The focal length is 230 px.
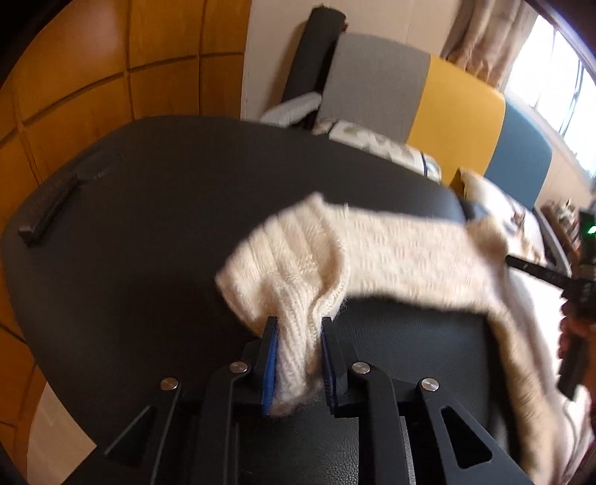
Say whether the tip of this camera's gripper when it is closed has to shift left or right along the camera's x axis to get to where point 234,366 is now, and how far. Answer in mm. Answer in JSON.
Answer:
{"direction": "left", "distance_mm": 24}

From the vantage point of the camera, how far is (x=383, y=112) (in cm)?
69.3

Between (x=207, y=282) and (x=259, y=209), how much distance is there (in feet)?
0.34

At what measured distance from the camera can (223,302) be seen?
6.79 inches

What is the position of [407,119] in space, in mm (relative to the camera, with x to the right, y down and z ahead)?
(416, -535, 677)

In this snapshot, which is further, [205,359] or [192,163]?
[192,163]

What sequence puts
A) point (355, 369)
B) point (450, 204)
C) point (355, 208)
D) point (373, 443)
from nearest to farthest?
point (373, 443) → point (355, 369) → point (355, 208) → point (450, 204)

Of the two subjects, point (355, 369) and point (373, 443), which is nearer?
point (373, 443)

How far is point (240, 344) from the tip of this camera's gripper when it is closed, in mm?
54

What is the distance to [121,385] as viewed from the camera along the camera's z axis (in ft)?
0.37

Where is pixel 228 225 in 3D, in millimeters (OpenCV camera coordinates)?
(-71, -36, 224)

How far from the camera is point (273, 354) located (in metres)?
0.09

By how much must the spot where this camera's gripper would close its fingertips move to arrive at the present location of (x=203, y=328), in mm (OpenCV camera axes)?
(-71, 16, 26)

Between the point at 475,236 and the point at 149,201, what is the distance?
41.8cm

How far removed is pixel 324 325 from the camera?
0.11 m

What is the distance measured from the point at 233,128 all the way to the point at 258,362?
0.44 m

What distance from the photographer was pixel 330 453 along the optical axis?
10.9 cm

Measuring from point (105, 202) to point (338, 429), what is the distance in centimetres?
36.2

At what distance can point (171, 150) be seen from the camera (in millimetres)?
315

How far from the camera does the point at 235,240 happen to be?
0.698ft

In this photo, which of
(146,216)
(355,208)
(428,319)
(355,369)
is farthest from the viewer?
(355,208)

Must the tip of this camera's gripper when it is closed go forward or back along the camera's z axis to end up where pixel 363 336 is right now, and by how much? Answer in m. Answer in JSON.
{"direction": "forward", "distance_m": 0.030}

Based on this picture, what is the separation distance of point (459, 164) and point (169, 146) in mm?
975

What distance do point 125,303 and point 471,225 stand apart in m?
0.40

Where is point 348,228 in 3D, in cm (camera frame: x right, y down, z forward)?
(5.0, -3.1, 22.0)

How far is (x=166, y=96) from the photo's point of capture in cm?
57.0

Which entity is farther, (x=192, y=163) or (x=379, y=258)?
(x=192, y=163)
